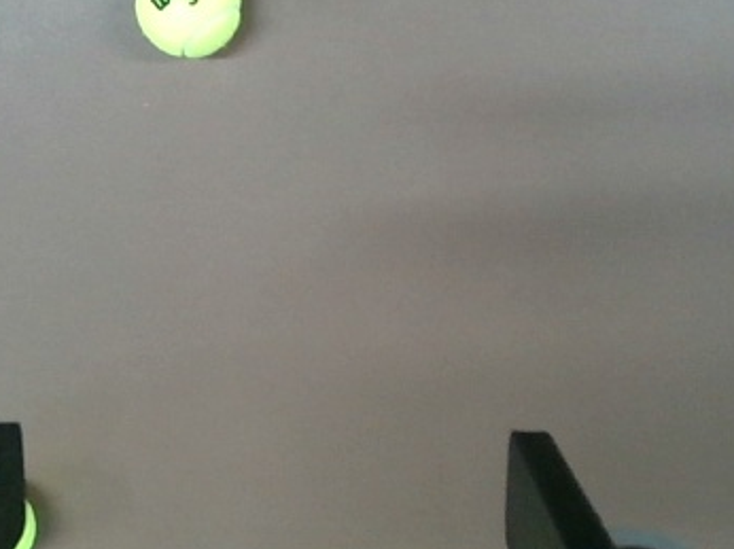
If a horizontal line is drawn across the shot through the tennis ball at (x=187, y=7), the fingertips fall below it.
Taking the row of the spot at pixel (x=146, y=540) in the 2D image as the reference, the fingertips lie above it.
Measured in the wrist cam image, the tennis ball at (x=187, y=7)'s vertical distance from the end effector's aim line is 0.13 metres up.
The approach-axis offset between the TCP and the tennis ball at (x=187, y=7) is 0.37 metres.
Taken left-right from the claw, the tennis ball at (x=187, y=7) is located 0.07 metres to the left.
